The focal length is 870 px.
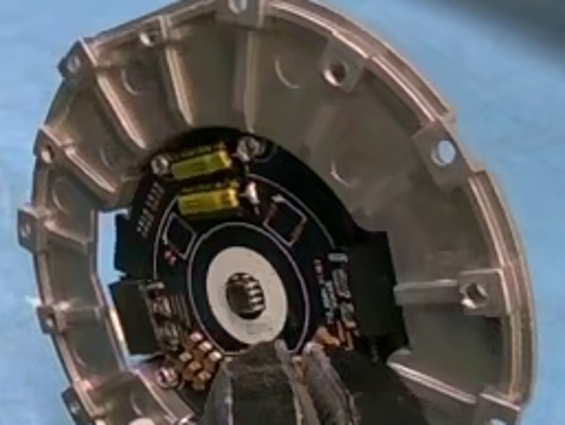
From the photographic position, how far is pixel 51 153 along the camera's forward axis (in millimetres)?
139

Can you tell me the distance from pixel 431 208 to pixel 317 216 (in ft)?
0.055

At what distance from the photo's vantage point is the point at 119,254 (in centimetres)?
14.0

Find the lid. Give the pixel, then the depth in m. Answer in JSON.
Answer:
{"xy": [271, 254], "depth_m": 0.124}

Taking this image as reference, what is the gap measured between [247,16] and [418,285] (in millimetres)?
41

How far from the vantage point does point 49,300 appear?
14.4cm

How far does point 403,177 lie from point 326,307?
2.2 cm

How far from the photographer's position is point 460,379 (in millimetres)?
103

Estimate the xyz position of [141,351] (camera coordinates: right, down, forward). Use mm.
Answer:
(-23, 23, 140)

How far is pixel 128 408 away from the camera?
0.141 m

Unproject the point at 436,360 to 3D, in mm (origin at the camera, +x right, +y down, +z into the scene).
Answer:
(18, 18, 104)

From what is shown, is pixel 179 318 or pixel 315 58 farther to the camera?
pixel 179 318

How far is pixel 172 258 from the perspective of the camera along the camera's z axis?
0.441 ft

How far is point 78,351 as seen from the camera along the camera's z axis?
0.144 m

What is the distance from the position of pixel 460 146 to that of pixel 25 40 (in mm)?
344

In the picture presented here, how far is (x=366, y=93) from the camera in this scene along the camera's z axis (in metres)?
0.108
